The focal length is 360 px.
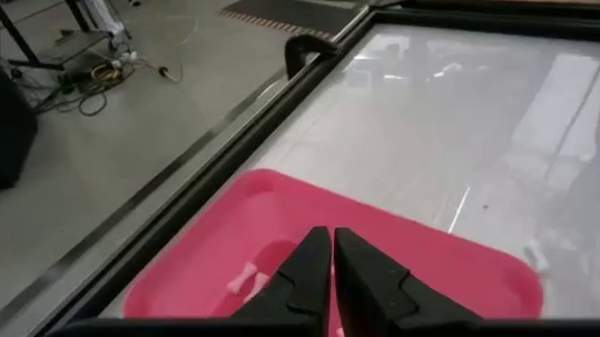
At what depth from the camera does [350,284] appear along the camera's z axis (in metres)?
0.081

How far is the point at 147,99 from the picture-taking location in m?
2.261

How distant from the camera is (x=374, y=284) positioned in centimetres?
6.9

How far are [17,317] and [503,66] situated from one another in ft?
5.321

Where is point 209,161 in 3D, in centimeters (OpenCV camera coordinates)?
(-8.6, -0.6, 34.4)

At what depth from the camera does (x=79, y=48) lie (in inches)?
106.64

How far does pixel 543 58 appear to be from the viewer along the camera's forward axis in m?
0.413

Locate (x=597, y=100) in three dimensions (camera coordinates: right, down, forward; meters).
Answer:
(0.287, -0.065, 0.347)

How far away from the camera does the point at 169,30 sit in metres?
3.062

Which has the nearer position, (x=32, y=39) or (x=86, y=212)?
(x=86, y=212)

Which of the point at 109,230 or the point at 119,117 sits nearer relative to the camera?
the point at 109,230

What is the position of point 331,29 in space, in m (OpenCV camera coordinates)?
(0.220, -0.980, 2.572)

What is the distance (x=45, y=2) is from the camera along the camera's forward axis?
12.844ft

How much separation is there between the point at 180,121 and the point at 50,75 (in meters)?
1.416

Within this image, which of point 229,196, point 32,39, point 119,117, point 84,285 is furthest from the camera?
point 32,39

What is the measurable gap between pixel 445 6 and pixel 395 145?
31.1 centimetres

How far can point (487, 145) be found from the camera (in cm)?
32.7

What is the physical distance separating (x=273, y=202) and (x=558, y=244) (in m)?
0.201

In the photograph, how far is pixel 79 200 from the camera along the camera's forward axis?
5.436 ft

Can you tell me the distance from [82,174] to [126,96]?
73.4 cm

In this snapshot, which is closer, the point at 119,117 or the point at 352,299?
the point at 352,299

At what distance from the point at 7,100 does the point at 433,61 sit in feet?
7.786

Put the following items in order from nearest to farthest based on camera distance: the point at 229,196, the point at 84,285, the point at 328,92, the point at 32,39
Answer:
the point at 229,196 → the point at 84,285 → the point at 328,92 → the point at 32,39
